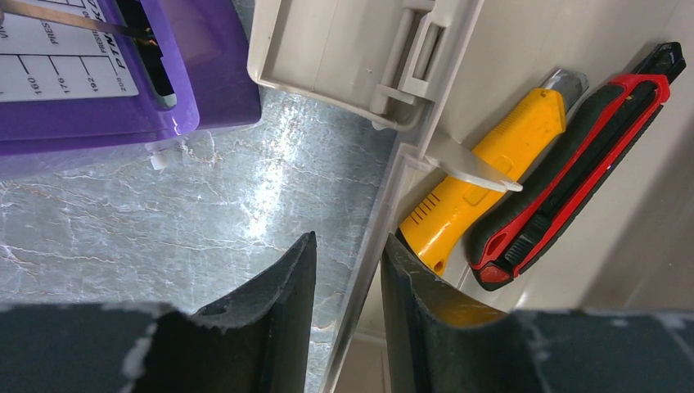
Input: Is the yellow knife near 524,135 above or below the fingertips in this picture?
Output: Above
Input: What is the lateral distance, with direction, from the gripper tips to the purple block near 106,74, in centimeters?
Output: Left by 8.1 centimeters
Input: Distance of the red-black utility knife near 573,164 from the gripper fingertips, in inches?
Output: 5.2 inches
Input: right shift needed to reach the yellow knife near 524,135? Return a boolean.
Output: True
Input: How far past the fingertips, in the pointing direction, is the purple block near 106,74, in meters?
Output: 0.027 meters
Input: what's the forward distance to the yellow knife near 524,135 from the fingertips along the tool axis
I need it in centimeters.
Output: 6.0 centimeters
